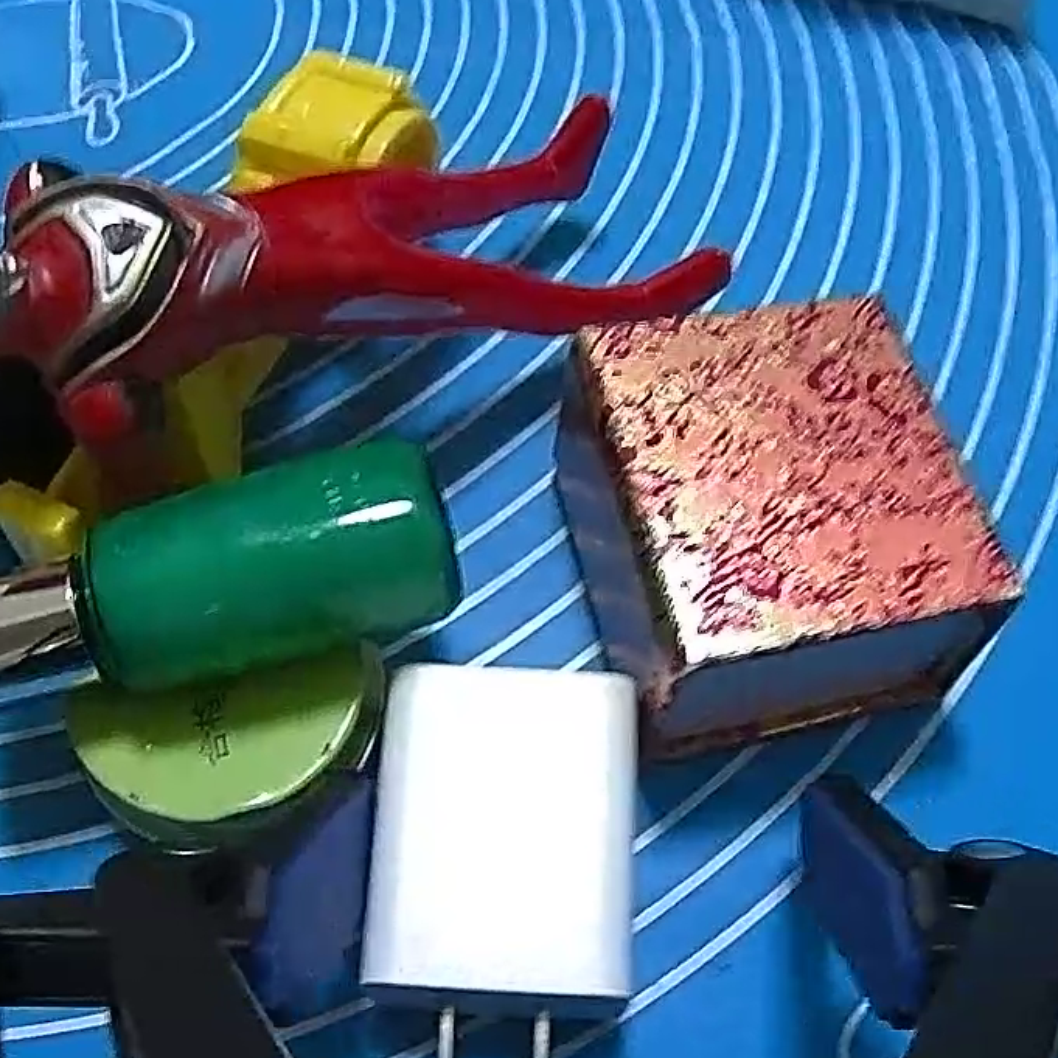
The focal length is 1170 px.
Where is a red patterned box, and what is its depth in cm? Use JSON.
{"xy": [779, 499], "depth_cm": 16.1}
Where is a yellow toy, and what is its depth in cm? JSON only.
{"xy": [336, 118], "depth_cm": 19.0}
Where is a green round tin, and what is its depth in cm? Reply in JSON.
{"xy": [219, 740], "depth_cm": 15.3}
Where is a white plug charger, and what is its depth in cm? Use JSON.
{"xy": [504, 841], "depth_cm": 14.6}
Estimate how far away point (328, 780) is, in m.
0.15
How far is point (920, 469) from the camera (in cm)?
16.5
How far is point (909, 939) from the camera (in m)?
0.10
